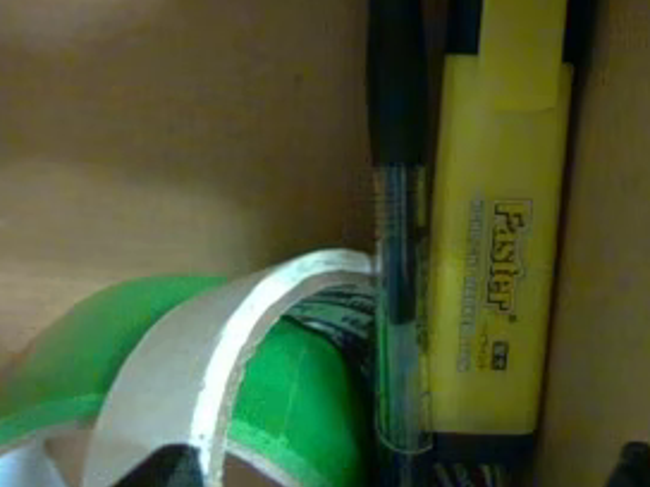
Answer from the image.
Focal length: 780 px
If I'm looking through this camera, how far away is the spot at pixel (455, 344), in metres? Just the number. 0.151
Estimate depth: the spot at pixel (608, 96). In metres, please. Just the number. 0.123
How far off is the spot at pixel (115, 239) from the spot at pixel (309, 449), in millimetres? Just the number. 71
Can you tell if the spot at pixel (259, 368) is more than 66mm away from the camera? Yes.
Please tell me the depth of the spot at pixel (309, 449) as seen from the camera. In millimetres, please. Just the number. 136
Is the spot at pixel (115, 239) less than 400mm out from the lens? Yes.
